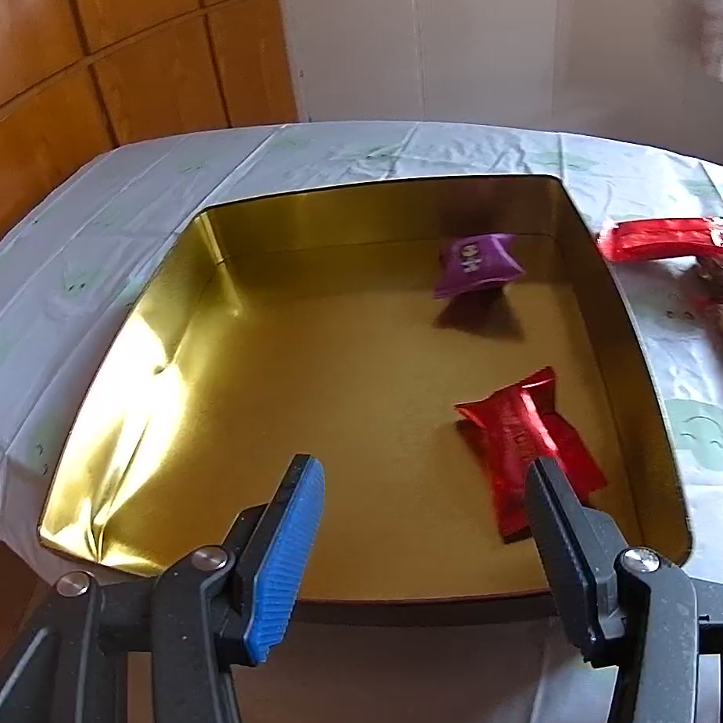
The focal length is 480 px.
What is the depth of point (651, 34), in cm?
99.5
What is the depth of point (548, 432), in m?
0.213
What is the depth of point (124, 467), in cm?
23.1
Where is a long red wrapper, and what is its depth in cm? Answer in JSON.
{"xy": [519, 420], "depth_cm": 21.4}
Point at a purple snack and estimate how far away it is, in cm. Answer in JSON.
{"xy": [475, 261], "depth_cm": 29.3}
